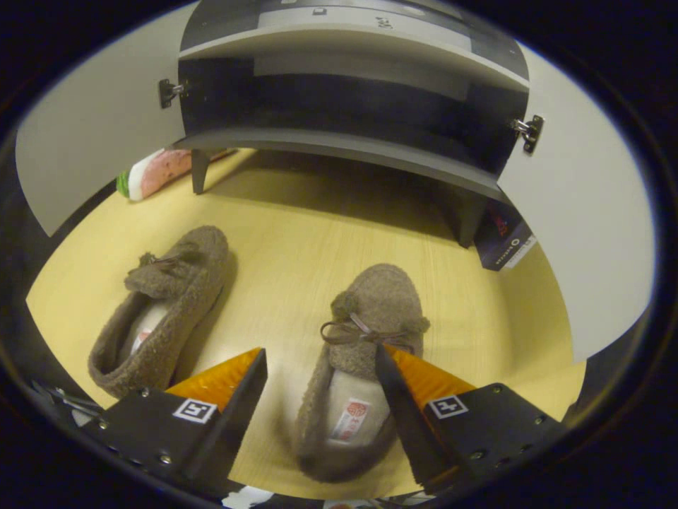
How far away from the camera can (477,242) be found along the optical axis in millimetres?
322

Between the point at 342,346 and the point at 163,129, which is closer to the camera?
the point at 342,346

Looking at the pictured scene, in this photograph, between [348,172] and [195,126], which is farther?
[348,172]

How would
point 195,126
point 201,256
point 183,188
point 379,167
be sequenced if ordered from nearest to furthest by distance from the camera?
point 201,256, point 195,126, point 183,188, point 379,167

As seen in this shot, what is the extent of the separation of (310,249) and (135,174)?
395mm

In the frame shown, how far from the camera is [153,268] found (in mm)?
135

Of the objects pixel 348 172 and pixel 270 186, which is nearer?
pixel 270 186

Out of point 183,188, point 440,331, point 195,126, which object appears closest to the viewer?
point 440,331

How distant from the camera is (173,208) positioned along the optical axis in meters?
0.303

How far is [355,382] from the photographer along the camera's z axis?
13.3 cm

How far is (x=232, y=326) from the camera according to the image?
195 mm

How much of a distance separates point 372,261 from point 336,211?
11.2 centimetres

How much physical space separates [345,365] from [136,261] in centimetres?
30.9

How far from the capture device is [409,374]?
0.103 m

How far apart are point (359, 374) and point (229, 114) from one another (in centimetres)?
49.1

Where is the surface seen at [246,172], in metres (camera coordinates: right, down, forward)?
(-0.181, -0.189, 0.398)

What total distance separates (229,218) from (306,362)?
0.798 feet

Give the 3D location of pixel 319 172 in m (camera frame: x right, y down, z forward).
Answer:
(-0.035, -0.180, 0.414)

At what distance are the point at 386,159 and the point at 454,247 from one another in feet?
0.606

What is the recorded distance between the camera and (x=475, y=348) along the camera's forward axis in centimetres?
20.6

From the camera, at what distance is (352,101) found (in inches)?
15.42

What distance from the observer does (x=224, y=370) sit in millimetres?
98

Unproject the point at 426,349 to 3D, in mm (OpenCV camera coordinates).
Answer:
(93, 110, 204)
